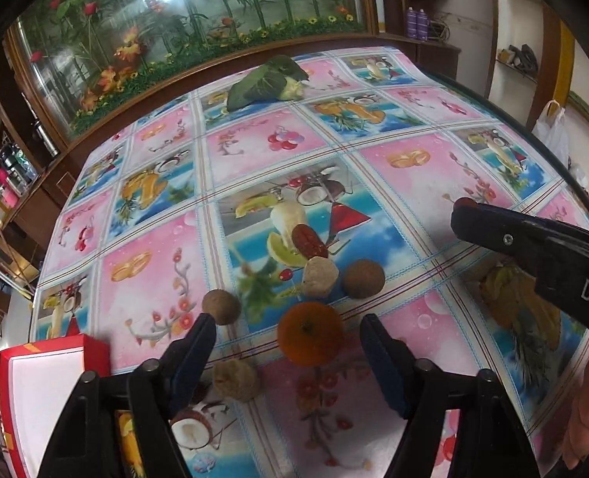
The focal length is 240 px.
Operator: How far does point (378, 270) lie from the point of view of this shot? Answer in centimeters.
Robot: 12.7 centimeters
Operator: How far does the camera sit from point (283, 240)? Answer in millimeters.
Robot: 175 millimeters
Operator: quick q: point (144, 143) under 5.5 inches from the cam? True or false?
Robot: false
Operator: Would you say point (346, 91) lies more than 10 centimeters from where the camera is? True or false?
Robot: true
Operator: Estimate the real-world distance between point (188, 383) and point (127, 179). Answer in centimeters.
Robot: 32.6 centimeters
